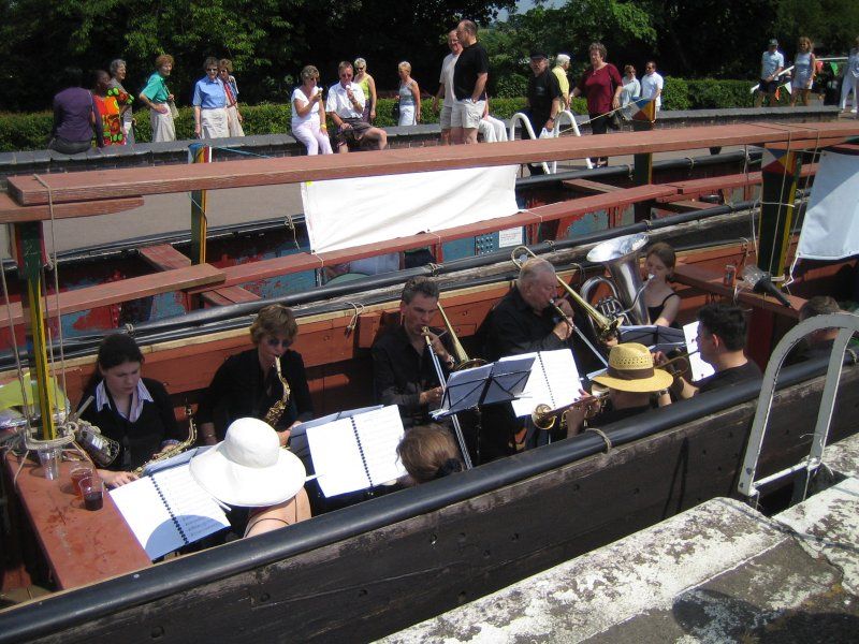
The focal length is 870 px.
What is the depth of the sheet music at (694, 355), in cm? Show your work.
Edges: (686, 324), (704, 379)
Real size ≈ 31.1 cm
Size in pixels = √((704 − 686)² + (379 − 324)²) = 58 px
Depth = focal length × real size / size in pixels = 870 × 31.1 / 58 = 466.5 cm
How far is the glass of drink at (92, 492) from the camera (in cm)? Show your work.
Edges: (88, 473), (97, 510)
Real size ≈ 13.2 cm
Size in pixels = √((97 − 88)² + (510 − 473)²) = 38 px
Depth = focal length × real size / size in pixels = 870 × 13.2 / 38 = 302.2 cm
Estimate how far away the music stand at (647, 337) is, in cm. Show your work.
Edges: (617, 336), (685, 341)
Real size ≈ 36.7 cm
Size in pixels = √((685 − 617)² + (341 − 336)²) = 68 px
Depth = focal length × real size / size in pixels = 870 × 36.7 / 68 = 469.5 cm
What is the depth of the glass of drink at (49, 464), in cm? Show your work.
Edges: (48, 448), (48, 480)
Real size ≈ 11.5 cm
Size in pixels = 480 − 448 = 32 px
Depth = focal length × real size / size in pixels = 870 × 11.5 / 32 = 312.7 cm
